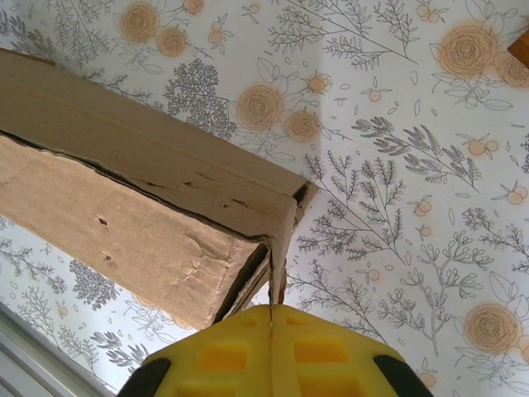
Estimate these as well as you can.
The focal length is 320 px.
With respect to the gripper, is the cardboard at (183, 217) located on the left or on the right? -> left
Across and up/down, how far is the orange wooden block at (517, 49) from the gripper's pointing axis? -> 18.9 centimetres right, 7.2 centimetres up
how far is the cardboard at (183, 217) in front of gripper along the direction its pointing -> 2.9 centimetres
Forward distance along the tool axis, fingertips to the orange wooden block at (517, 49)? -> 19.5 centimetres
